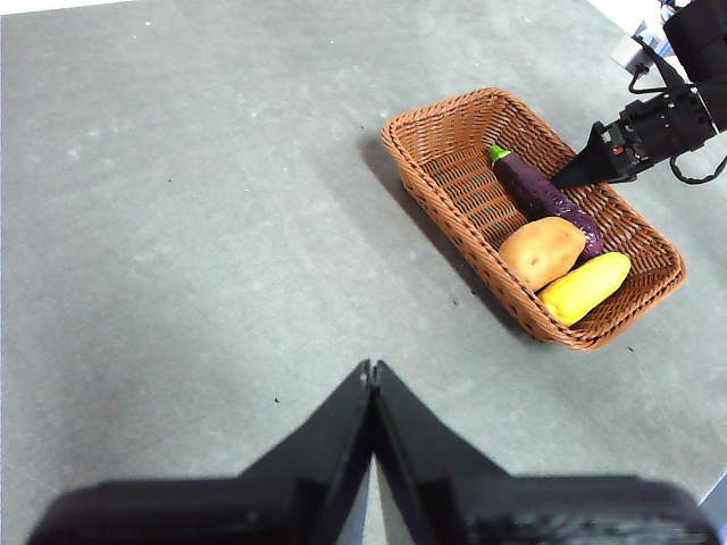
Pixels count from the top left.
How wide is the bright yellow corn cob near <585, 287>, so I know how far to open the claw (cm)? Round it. The width of the bright yellow corn cob near <585, 287> is 4 cm.
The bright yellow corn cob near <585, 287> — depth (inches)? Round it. In camera coordinates, the bright yellow corn cob near <585, 287> has a depth of 18 in.
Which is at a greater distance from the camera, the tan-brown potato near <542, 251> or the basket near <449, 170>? For the tan-brown potato near <542, 251> versus the basket near <449, 170>, the deeper object is the basket.
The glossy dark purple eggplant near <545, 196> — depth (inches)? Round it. The distance between the lens and the glossy dark purple eggplant near <545, 196> is 21 in.
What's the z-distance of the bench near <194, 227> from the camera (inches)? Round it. The bench near <194, 227> is at a depth of 19 in.
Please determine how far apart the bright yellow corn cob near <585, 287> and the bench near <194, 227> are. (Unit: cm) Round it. In the real scene, the bright yellow corn cob near <585, 287> and the bench near <194, 227> are separated by 36 cm, point to point.
